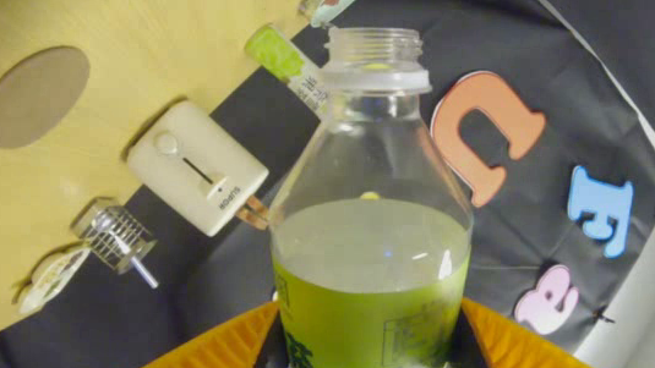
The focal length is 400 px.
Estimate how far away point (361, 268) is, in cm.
9.4
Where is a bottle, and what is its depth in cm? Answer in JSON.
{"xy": [371, 212], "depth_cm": 9.8}
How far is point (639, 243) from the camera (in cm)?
121.6
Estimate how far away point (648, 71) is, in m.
0.979
